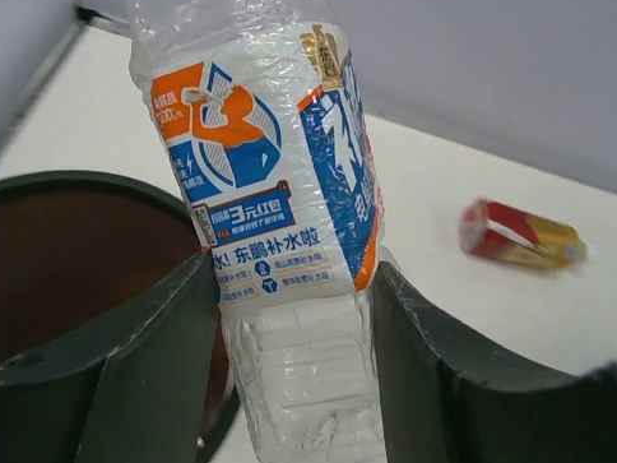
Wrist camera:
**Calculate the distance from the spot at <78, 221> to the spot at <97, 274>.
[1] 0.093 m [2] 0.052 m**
2

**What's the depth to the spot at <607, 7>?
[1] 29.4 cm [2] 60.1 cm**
2

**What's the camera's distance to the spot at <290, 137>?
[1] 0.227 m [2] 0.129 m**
2

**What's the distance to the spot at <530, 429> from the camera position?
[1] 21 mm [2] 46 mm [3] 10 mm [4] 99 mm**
2

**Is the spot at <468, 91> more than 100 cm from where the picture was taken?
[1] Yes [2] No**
2

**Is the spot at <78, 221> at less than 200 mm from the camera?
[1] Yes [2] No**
2

